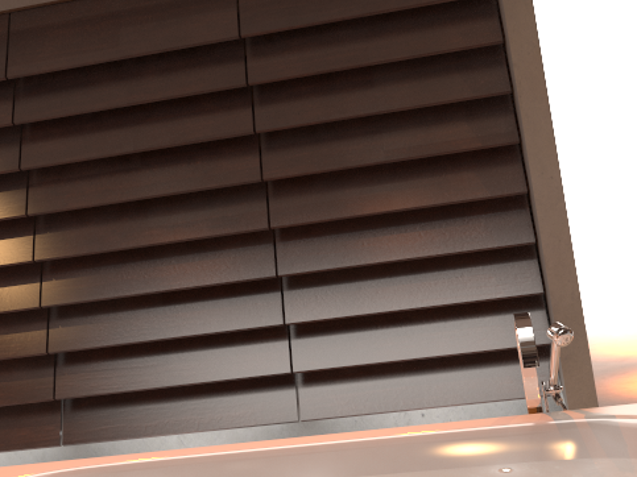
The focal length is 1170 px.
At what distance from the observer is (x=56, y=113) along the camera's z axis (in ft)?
15.2

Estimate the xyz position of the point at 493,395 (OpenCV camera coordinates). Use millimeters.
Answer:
(648, 584, 4554)

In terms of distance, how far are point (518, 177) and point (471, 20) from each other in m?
0.62

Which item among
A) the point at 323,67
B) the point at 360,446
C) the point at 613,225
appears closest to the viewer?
the point at 360,446

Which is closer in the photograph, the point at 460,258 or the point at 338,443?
the point at 338,443

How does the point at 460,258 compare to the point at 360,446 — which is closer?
the point at 360,446

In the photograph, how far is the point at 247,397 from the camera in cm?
470

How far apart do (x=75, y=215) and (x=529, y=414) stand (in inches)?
92.6

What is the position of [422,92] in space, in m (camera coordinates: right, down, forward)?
(0.39, -0.56, 4.50)

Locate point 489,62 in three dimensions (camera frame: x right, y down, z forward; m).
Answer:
(0.65, -0.67, 4.50)

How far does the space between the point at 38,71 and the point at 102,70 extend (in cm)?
26

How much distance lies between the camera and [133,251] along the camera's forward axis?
474cm

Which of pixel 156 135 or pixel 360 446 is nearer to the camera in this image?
pixel 360 446

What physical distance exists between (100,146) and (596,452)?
247 centimetres

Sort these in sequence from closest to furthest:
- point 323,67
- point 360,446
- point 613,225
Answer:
point 360,446 < point 323,67 < point 613,225

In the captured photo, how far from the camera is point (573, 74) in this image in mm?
4765

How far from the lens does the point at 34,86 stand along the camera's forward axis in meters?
4.70

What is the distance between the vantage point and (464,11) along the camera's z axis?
4504 mm

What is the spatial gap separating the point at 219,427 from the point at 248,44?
1522 millimetres

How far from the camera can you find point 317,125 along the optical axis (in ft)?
15.2

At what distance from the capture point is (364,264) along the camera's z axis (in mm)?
4555

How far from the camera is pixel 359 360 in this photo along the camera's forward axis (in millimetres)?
4595

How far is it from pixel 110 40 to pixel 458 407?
2006 millimetres
